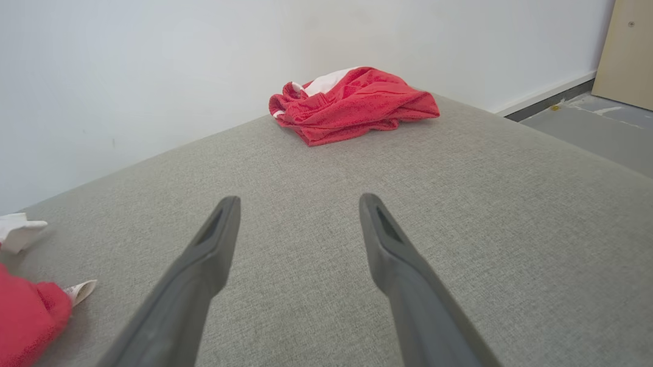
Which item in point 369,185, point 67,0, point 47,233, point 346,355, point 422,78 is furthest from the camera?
point 422,78

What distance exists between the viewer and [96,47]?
46.9cm

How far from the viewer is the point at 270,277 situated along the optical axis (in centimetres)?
19.2

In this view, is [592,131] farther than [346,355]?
Yes

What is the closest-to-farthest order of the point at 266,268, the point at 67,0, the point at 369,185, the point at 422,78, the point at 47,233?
the point at 266,268
the point at 369,185
the point at 47,233
the point at 67,0
the point at 422,78

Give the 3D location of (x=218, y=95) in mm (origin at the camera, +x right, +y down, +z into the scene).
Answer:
(-209, -171, 572)

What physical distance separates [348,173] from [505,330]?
0.163 meters

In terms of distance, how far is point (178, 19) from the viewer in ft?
1.634

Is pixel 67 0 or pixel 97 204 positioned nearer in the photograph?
pixel 97 204

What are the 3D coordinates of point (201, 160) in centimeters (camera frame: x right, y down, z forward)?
(-15.0, -2.7, 35.1)

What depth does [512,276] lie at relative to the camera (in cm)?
17.1

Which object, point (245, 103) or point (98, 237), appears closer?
point (98, 237)

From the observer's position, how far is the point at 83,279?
21.5 centimetres

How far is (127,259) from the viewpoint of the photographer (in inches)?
8.80

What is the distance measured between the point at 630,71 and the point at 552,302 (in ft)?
3.431

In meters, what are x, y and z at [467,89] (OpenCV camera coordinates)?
(0.354, -0.238, 0.773)

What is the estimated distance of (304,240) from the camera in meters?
0.212

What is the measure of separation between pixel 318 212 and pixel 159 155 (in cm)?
29.6

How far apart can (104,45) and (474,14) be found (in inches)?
29.63

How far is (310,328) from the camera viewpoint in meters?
0.162

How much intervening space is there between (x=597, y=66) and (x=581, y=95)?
0.096m

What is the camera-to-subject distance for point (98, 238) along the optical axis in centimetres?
25.4

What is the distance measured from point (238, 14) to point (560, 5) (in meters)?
0.797
